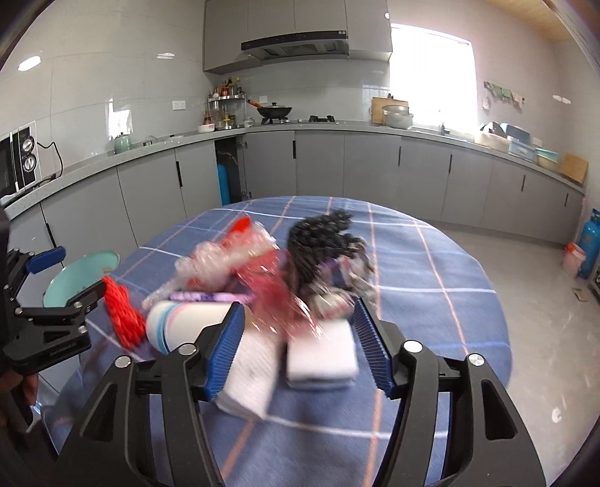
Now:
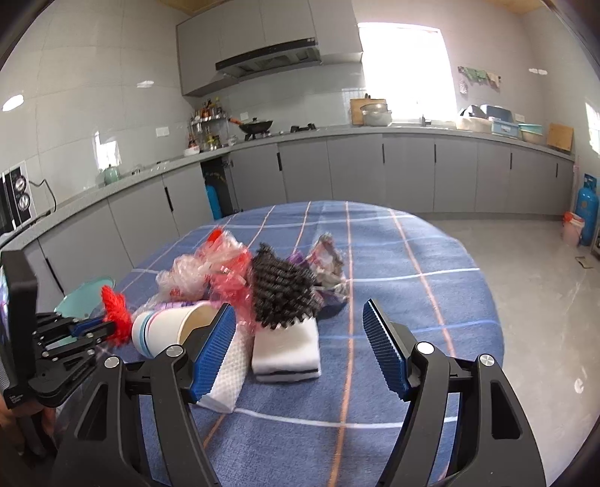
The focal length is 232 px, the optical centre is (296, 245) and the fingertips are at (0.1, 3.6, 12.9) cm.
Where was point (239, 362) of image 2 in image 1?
[269, 366]
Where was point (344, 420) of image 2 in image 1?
[376, 430]
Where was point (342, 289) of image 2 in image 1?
[371, 296]
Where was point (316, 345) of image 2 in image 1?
[350, 354]
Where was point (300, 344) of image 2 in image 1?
[334, 351]
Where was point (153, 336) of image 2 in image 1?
[174, 333]
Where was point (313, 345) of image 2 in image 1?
[347, 353]
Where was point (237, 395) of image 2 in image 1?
[269, 402]
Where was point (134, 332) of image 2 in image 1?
[149, 326]
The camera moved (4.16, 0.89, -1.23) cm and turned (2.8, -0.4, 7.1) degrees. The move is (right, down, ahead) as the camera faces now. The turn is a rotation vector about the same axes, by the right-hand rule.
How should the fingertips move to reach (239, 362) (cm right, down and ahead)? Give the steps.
Match in image 1: (269, 366)
Lens distortion: too large to triangulate
Depth by eye ≈ 17.2 cm
Right of the camera ≈ -4.8 cm
Down from the camera ≈ 9.8 cm
From the fingertips = (right, down, depth) - fingertips = (-4.8, 9.8, 17.2) - (0.1, 3.6, 12.9) = (-4.9, 6.2, 4.3) cm
Between the fingers? no
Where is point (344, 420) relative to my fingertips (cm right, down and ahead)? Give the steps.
Match in image 1: (376, 430)
Lens distortion: too large to triangulate
Depth by eye ≈ 12.5 cm
Right of the camera ≈ 3.3 cm
Down from the camera ≈ 12.1 cm
From the fingertips = (right, down, depth) - fingertips = (3.3, 12.1, 12.5) - (0.1, 3.6, 12.9) = (3.2, 8.5, -0.4) cm
Between the fingers? no
